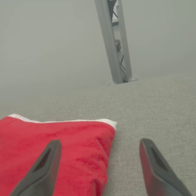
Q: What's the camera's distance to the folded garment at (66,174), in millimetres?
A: 160 millimetres
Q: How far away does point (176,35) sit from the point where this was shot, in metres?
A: 0.622 metres
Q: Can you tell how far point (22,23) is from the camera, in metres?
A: 0.640 metres
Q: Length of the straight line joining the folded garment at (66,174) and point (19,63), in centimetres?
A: 62.7 centimetres
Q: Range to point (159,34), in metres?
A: 0.628 metres
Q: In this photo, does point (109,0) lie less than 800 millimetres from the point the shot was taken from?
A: yep
